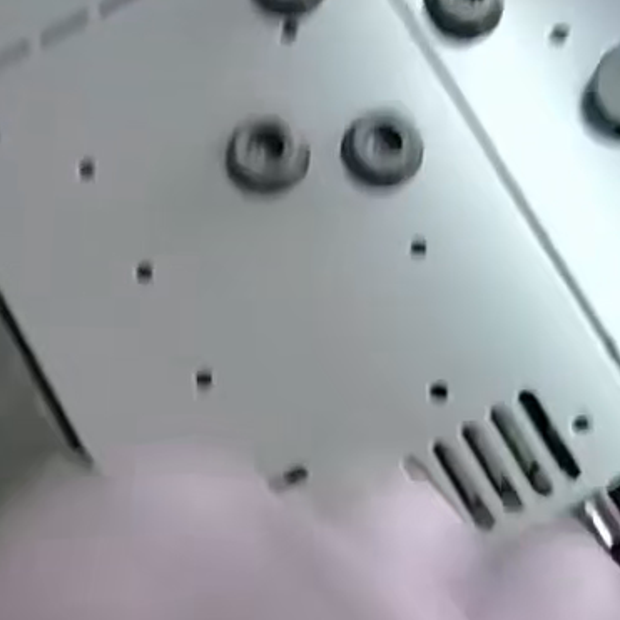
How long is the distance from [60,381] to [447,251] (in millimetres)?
122

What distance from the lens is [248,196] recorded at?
1.098 feet

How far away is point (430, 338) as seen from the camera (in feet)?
1.082

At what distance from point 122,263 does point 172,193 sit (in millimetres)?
26

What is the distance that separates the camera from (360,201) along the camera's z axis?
33.4 cm

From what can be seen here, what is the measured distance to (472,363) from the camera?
328 millimetres

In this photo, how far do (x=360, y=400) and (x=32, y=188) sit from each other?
0.390 ft

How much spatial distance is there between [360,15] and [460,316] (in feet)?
0.329

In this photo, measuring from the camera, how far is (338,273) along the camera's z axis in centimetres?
33.3

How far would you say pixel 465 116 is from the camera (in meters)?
0.335

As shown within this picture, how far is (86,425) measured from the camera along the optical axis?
0.329 meters

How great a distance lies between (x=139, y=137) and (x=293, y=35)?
5.8 cm

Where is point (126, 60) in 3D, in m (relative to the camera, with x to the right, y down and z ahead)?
(-0.057, -0.078, 0.341)

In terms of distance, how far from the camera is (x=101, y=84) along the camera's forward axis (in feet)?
1.116

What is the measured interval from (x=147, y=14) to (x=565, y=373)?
171 millimetres

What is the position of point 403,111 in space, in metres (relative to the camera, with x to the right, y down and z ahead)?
(0.029, -0.062, 0.335)

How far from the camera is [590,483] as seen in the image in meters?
0.322

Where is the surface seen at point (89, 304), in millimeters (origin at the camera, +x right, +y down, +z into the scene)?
(-66, -2, 332)
